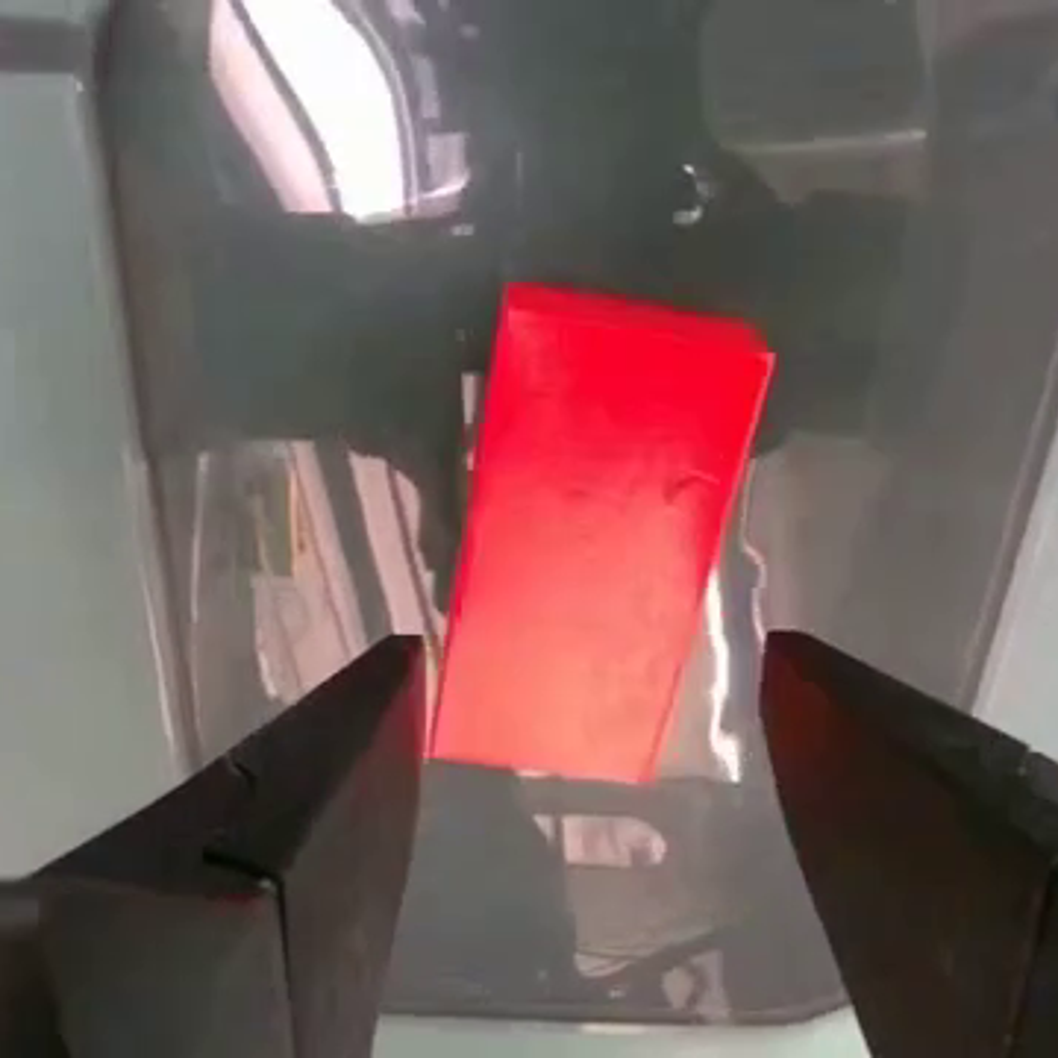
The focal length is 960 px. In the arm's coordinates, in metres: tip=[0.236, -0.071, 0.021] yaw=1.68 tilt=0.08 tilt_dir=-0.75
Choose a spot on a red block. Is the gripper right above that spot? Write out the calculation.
Red block: at (595, 539)
Where the gripper would land: (617, 644)
Gap right in the picture ≈ -0.003 m
Gap up in the picture ≈ 0.013 m
Picture right, in the arm's axes = (cos(yaw), sin(yaw)) = (cos(1.68), sin(1.68)) = (-0.109, 0.994)
Picture up, in the arm's axes = (-sin(yaw), cos(yaw)) = (-0.994, -0.109)
Move = gap right · picture right + gap up · picture up = -0.003 · (-0.109, 0.994) + 0.013 · (-0.994, -0.109) = (-0.013, -0.004) m
New position = tip + move = (0.236, -0.071) + (-0.013, -0.004) = (0.223, -0.075) m
Distance to move = √((-0.013)² + (-0.004)²) = 0.014 m
Lined up (within 0.02 m)? 0.014 < 0.02, so yes
